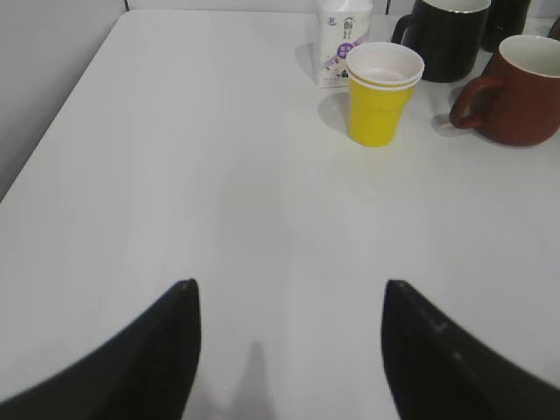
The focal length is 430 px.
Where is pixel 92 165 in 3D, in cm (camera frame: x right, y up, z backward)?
(-18.2, 2.9, -42.0)

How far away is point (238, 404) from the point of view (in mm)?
270

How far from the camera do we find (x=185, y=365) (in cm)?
10.3

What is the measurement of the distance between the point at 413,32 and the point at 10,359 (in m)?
0.499

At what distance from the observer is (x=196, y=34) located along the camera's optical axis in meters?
0.609

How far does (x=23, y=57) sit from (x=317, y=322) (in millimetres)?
408

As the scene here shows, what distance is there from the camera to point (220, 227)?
367 mm

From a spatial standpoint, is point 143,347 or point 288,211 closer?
point 143,347

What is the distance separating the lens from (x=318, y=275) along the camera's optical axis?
1.100 ft

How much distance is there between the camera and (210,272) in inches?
13.24

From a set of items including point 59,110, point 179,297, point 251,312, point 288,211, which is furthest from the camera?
point 59,110

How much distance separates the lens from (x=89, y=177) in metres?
0.410

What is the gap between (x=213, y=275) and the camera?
33.5cm

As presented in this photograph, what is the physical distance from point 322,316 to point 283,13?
1.646 feet

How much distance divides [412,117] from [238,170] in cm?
20.7

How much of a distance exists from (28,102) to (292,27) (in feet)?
1.179

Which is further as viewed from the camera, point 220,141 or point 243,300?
point 220,141

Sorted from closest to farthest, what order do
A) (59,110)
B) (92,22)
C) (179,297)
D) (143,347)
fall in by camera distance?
(143,347) < (179,297) < (59,110) < (92,22)

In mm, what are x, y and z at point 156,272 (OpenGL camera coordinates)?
(-97, -60, -337)

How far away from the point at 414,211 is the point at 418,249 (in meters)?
0.042

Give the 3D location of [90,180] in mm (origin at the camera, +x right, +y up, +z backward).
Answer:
(-178, 14, -406)

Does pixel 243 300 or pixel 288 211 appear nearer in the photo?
pixel 243 300

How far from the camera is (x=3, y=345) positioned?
296mm
